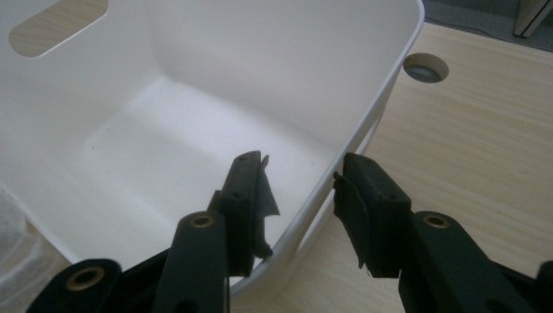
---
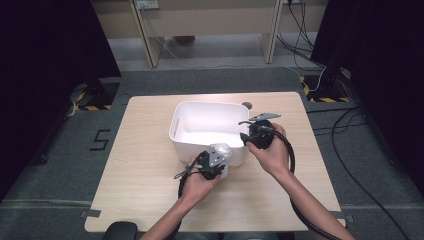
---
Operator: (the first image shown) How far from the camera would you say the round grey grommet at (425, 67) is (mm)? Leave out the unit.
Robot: 340
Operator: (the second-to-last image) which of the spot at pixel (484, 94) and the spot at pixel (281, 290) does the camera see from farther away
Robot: spot at pixel (484, 94)
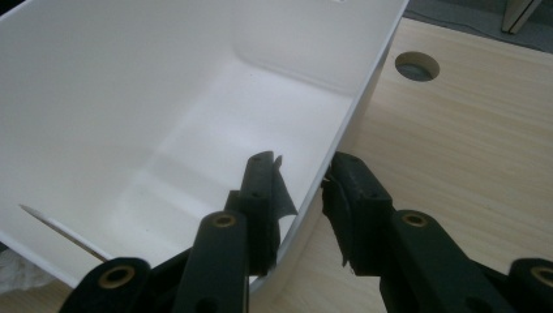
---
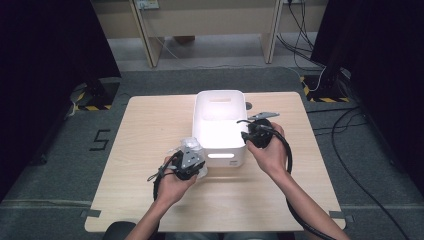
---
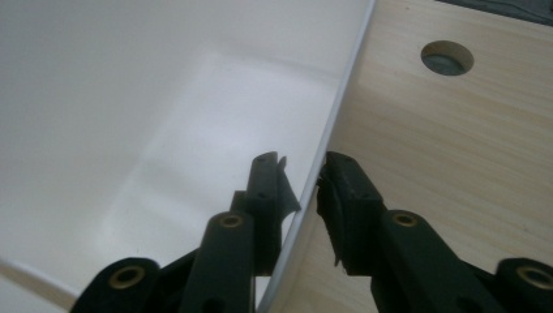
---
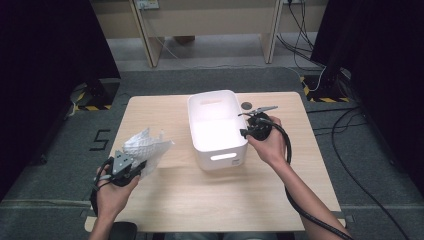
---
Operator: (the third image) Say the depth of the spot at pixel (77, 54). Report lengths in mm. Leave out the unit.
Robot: 204
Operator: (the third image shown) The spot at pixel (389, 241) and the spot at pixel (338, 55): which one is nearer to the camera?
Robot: spot at pixel (389, 241)
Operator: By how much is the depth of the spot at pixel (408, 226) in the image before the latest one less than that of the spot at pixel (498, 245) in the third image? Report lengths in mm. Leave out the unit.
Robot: 155
